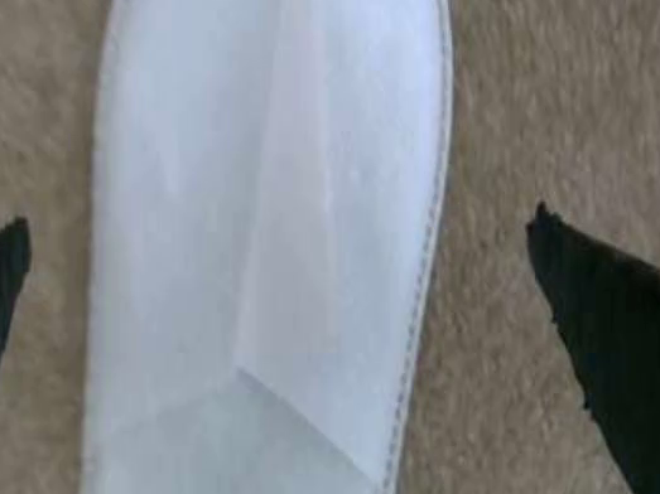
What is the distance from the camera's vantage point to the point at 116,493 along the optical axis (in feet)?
0.59

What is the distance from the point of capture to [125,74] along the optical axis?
0.634ft

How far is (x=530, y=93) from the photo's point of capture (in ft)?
0.67

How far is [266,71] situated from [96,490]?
0.363 feet

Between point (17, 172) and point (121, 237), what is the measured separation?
43mm

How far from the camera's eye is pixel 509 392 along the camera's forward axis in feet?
0.64

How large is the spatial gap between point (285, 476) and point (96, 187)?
9.2 centimetres

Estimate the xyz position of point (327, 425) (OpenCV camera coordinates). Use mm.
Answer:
(-1, 38, 177)

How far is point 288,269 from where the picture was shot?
0.18 m

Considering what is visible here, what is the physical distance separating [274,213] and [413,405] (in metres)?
0.06

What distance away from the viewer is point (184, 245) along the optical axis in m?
0.18

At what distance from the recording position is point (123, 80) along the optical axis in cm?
19.4

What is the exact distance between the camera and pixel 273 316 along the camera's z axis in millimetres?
178

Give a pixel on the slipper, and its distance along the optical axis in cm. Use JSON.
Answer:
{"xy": [270, 267], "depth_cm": 18.0}

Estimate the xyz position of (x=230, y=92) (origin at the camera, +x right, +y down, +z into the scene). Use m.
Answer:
(-0.031, -0.035, 0.185)
